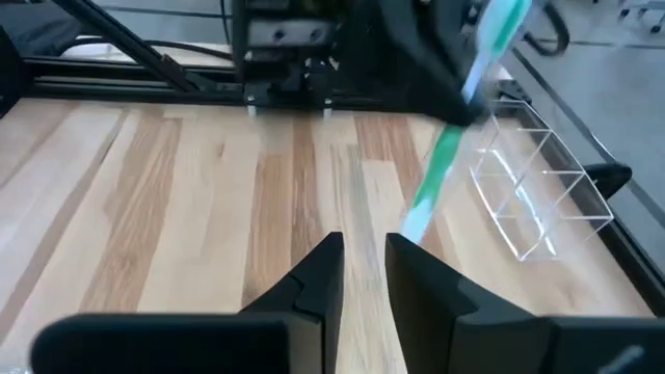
[request] How far must I translate sideways so my jaws align with the green toothbrush at pixel (502, 32)? Tell me briefly.
[reply] My estimate is 0.056 meters to the right.
[request] If the end effector travels 0.02 meters straight along where it's pointed, does it stop short of the green toothbrush at pixel (502, 32)? True or false?
[reply] true
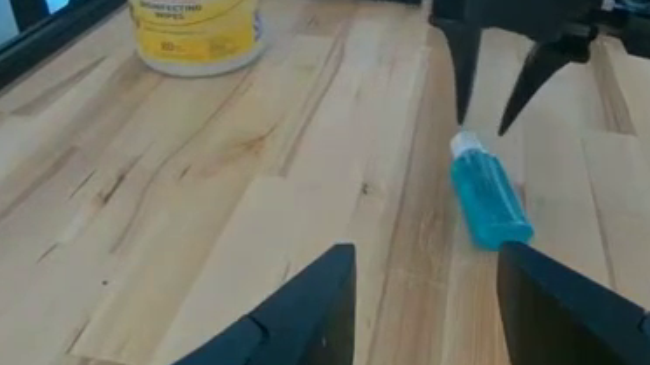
[request] How far must I translate sideways so my jaws align with the teal-blue bottle at pixel (500, 224)? Tell me briefly.
[reply] My estimate is 0.057 meters to the right.
[request] If the end effector travels 0.4 meters straight along where it's pointed, does it stop short of the teal-blue bottle at pixel (500, 224)? True or false?
[reply] false
